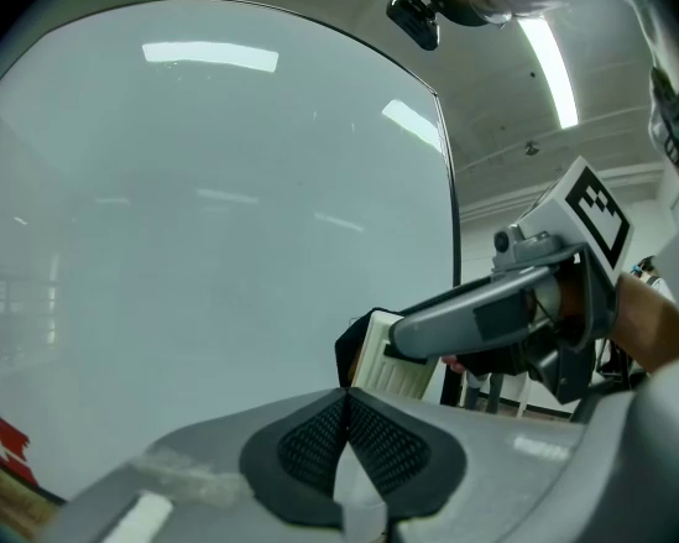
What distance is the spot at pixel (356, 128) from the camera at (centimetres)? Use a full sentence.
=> The estimated depth of the spot at pixel (356, 128) from the camera is 24.1 centimetres.
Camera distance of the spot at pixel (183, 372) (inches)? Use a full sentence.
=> From where the picture was taken, the spot at pixel (183, 372) is about 4.8 inches away.
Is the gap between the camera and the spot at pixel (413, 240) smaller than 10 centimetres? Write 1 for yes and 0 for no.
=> 0
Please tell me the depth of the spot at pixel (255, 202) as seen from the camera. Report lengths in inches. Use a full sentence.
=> Seen from the camera, the spot at pixel (255, 202) lies at a depth of 6.8 inches.
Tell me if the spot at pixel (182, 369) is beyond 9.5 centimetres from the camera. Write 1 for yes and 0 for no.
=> 1
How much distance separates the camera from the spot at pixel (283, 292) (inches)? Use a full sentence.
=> Measured from the camera, the spot at pixel (283, 292) is 7.0 inches away.
